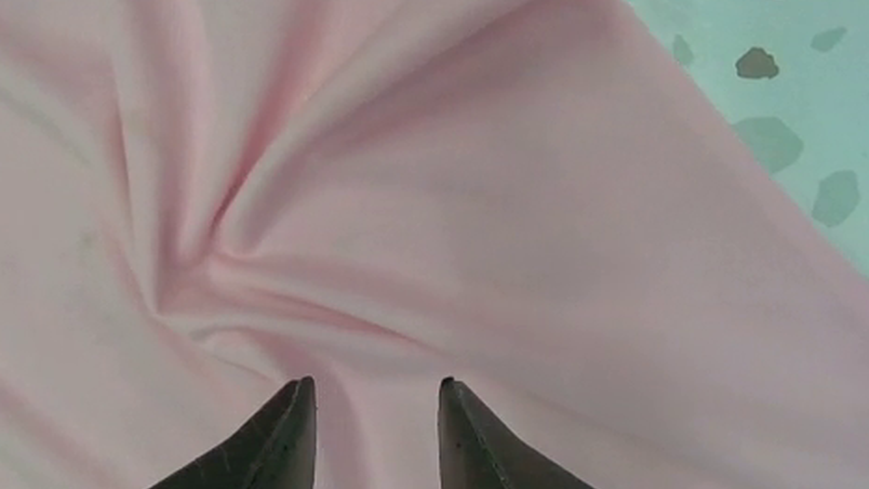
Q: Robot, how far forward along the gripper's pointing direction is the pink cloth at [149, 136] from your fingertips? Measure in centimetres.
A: about 11.6 centimetres
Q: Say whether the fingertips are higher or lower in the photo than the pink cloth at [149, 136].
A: lower
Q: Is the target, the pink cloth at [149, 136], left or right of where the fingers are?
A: left
